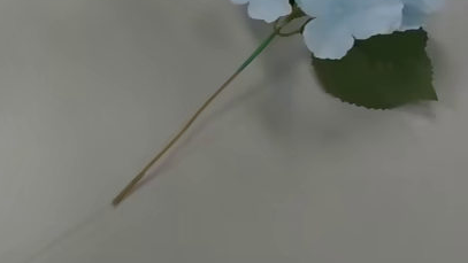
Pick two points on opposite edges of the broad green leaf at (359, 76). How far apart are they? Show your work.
Physical span ≈ 8.0 cm
Edge pixels: (321, 84), (431, 63)
Span in the image = √((431 - 321)² + (84 - 63)²) = 112 px
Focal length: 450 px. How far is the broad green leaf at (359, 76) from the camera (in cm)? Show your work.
Depth = focal length × physical span / span in the image = 450 × 8.0 / 112 = 32.1 cm
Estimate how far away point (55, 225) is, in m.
0.407
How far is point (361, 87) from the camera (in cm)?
34.3
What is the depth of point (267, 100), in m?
0.376
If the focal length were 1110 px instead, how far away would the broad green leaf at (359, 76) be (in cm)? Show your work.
Depth = focal length × physical span / span in the image = 1110 × 8.0 / 112 = 79.3 cm
